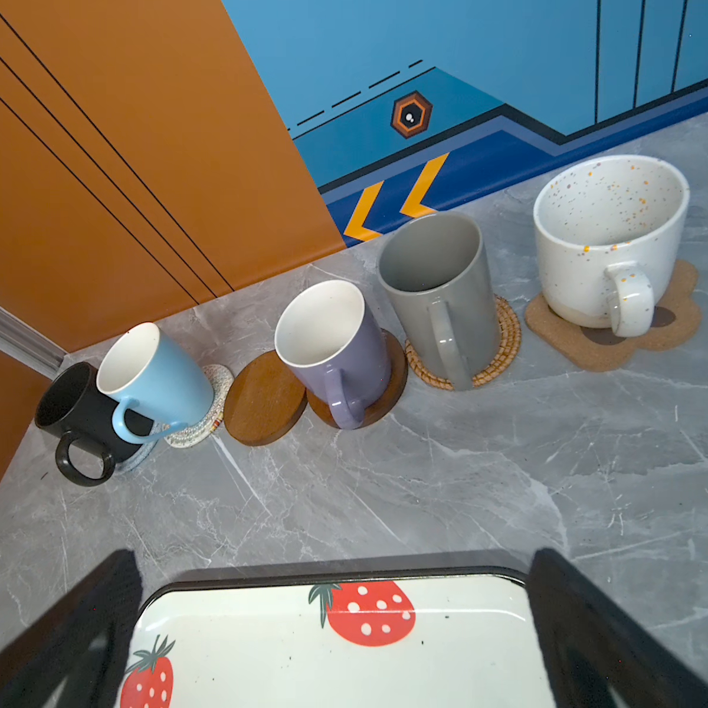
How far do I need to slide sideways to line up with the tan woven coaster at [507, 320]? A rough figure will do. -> 161 mm to the right
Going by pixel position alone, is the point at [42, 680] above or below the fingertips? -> below
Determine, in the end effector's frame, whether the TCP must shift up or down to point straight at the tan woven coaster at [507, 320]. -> down
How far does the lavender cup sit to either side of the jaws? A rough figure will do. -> 4 mm to the left
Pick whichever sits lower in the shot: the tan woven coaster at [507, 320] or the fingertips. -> the fingertips
